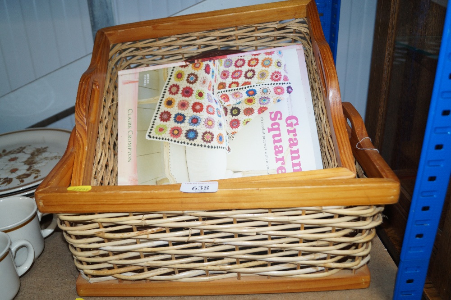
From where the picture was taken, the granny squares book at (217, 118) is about 71 centimeters away.
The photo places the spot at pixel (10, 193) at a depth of 72 centimeters.
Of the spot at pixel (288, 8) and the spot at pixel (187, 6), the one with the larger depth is the spot at pixel (187, 6).
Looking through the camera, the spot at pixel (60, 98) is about 92 centimeters away.
